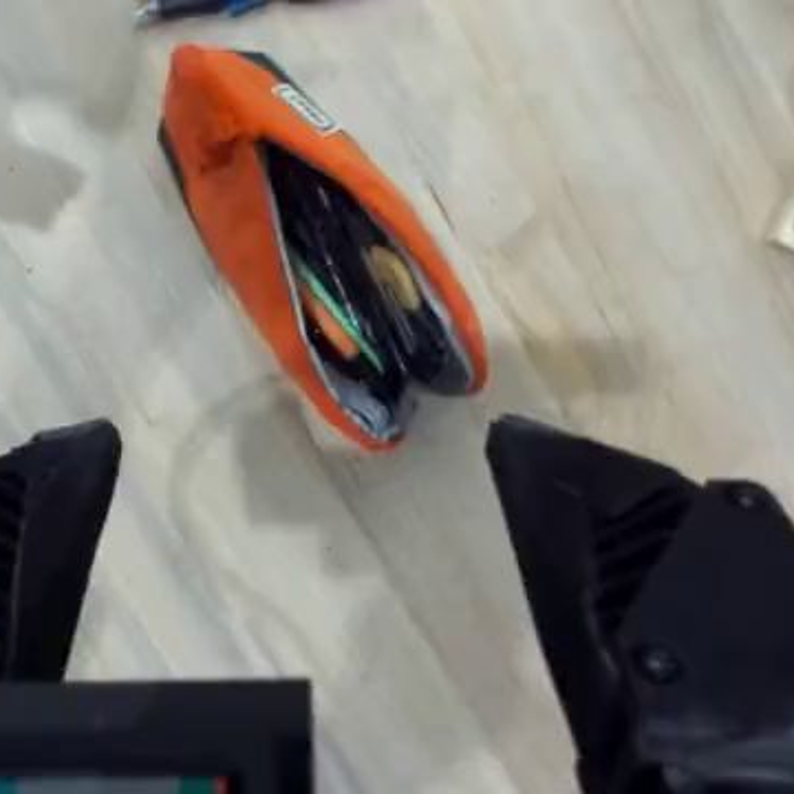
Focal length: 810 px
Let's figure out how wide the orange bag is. About 92 mm, judging by the image.
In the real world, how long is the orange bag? It's about 203 mm long.
